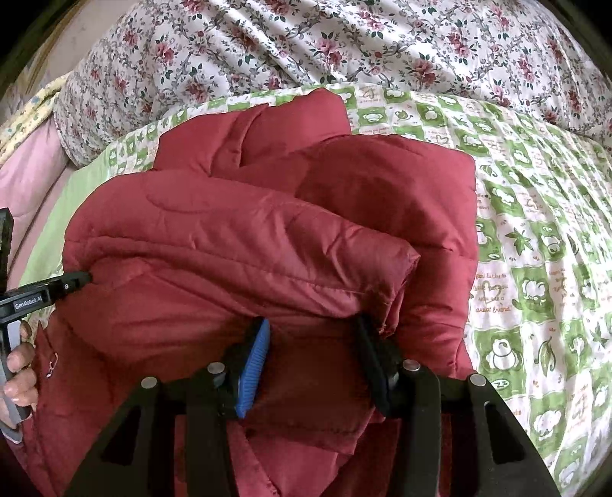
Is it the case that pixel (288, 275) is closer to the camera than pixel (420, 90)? yep
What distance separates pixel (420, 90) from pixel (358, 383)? 40.0 centimetres
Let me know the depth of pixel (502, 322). 11.1 centimetres
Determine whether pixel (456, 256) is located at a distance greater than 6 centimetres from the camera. yep
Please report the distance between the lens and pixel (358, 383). 8.6 centimetres
